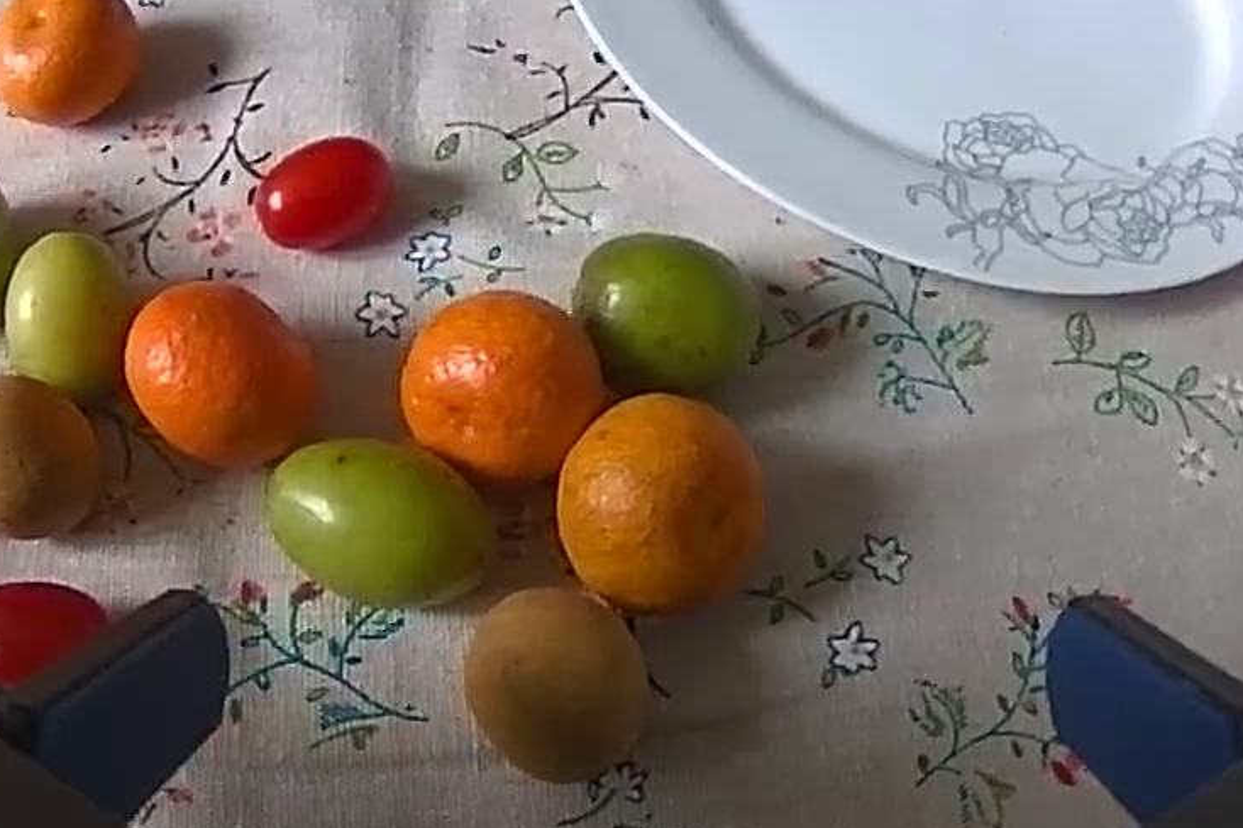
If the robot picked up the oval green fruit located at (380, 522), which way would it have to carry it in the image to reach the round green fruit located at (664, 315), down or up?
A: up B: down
A: up
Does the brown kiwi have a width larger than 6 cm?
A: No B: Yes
A: No
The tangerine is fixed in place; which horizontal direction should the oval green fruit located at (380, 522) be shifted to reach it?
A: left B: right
B: right
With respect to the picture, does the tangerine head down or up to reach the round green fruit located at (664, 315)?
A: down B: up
B: up
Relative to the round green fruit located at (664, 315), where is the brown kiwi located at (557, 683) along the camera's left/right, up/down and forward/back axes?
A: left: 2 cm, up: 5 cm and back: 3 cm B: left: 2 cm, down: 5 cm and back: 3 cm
B: left: 2 cm, down: 5 cm and back: 3 cm
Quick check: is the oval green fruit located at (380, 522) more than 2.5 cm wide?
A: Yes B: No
A: Yes
